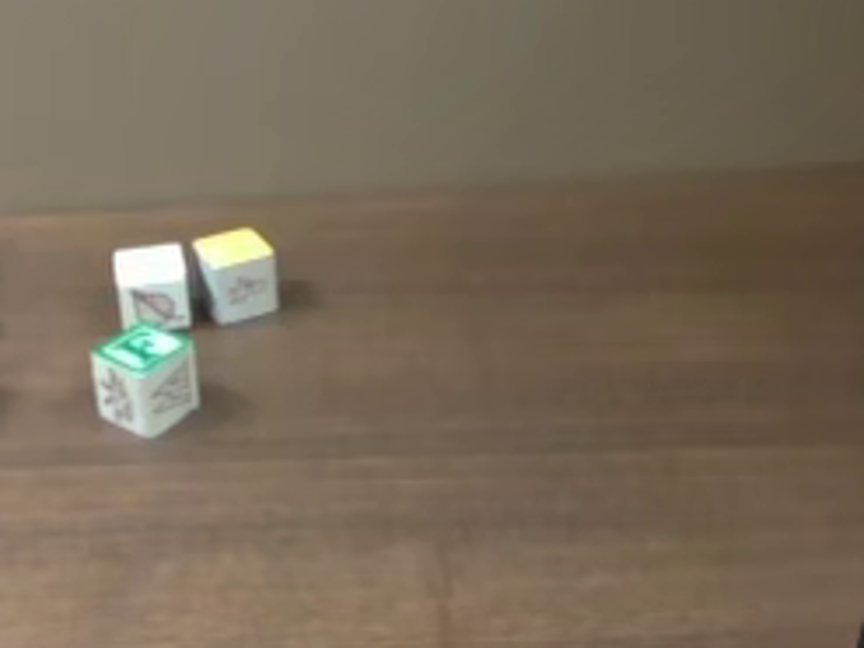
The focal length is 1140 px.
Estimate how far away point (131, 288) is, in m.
0.499
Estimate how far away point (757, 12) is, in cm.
60.6
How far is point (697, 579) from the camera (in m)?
0.356
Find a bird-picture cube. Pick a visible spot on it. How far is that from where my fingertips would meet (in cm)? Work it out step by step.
Where the fingertips would meet: at (301, 645), depth ≈ 9.5 cm
Bird-picture cube: at (148, 359), depth ≈ 43.5 cm
Forward = object depth - fingertip depth = 43.5 - 9.5 = 34.0 cm
Right of the fingertips ≈ -5.9 cm
Down from the fingertips ≈ 1.5 cm
Total distance = √(forward² + right² + down²) = √(34.0² + (-5.9)² + 1.5²) = 34.5 cm
